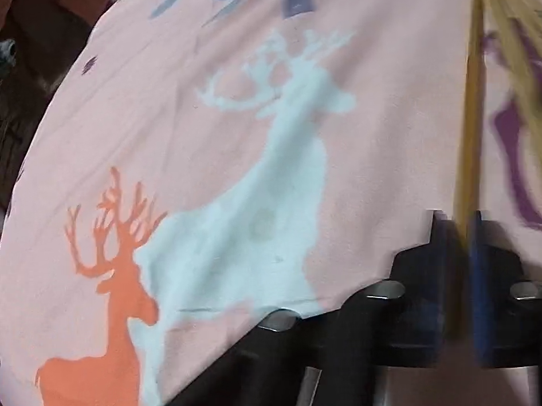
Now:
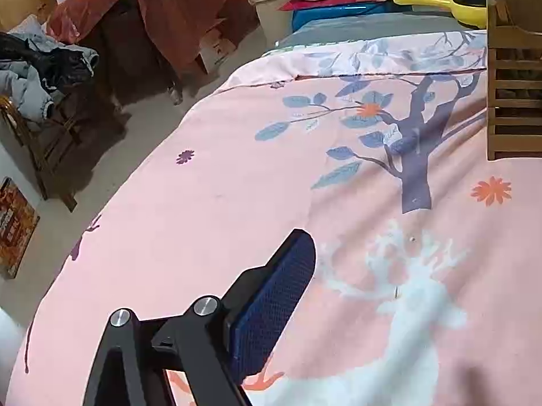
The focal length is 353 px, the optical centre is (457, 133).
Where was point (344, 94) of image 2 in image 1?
out of view
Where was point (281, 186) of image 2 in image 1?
[170, 41]
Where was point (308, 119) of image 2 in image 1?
out of view
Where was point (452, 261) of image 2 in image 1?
[336, 46]
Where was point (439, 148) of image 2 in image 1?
out of view
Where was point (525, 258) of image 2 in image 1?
[420, 32]
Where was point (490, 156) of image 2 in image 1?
out of view
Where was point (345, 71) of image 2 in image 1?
out of view
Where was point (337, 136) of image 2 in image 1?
out of view
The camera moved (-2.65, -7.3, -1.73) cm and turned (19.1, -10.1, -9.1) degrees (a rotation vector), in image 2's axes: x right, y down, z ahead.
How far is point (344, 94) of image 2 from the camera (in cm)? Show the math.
Same point in image 1: out of view, so can't triangulate
Estimated depth ≈ 40.9 cm
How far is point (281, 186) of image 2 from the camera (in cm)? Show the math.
Same point in image 1: (170, 41)
Lens distortion: too large to triangulate
Estimated depth ≈ 27.5 cm
